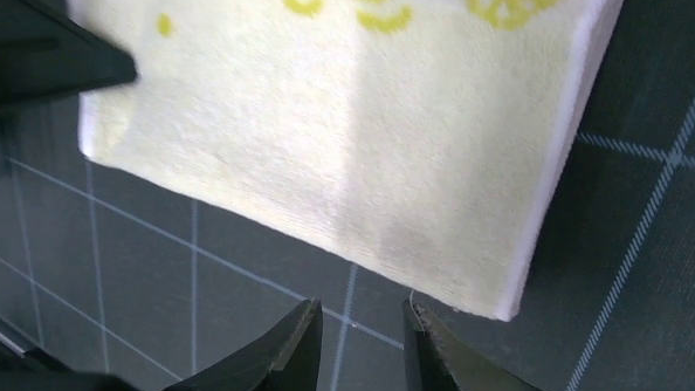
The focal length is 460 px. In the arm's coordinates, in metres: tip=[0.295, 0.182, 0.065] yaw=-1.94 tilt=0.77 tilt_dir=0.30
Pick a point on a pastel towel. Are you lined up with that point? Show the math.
Pastel towel: at (389, 118)
Where the gripper would land if it went straight down: (413, 276)
Offset right in the picture ~ -0.011 m
Offset up in the picture ~ 0.060 m
Picture right, in the arm's axes = (cos(yaw), sin(yaw)) = (cos(-1.94), sin(-1.94)) = (-0.361, -0.933)
Picture up, in the arm's axes = (-sin(yaw), cos(yaw)) = (0.933, -0.361)
Move = offset right * picture right + offset up * picture up = -0.011 * (-0.361, -0.933) + 0.060 * (0.933, -0.361) = (0.060, -0.011) m
New position = tip + move = (0.295, 0.182) + (0.060, -0.011) = (0.355, 0.171) m
Length of the move = sqrt(0.060**2 + (-0.011)**2) = 0.061 m
Lined up (within 0.02 m)? 0.061 >= 0.02, so no
